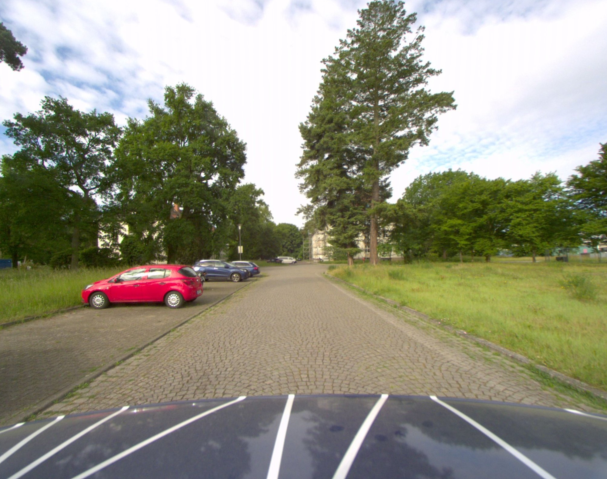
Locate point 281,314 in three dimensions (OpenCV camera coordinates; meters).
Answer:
(-0.65, 2.20, 7.87)

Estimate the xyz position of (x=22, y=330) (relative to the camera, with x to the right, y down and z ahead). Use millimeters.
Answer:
(-7290, 2349, 6704)

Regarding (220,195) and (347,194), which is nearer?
(347,194)

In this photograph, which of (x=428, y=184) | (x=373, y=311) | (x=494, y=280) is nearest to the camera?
(x=373, y=311)

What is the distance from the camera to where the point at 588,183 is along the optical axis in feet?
80.1

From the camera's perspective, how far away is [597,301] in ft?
28.4

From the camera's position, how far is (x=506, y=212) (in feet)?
105

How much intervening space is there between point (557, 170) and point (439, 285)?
28552 mm

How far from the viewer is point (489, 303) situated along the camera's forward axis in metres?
8.56

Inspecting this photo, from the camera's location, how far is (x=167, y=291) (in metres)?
8.86

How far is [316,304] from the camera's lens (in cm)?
965

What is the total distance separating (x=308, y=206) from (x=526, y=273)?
23.3 meters

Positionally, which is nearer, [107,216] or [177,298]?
[177,298]

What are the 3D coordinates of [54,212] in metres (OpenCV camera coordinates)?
(-23.44, -2.47, 25.05)

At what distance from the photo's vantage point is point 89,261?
33776 mm

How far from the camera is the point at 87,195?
2799 centimetres

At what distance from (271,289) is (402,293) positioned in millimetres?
6769

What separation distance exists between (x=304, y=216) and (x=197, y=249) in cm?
3020

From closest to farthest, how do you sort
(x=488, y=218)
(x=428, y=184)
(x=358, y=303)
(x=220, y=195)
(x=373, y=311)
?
(x=373, y=311), (x=358, y=303), (x=488, y=218), (x=220, y=195), (x=428, y=184)

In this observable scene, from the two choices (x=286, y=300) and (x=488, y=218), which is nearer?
(x=286, y=300)

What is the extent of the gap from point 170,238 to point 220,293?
25346 mm

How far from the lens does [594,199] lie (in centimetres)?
2429

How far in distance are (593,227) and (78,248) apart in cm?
4517
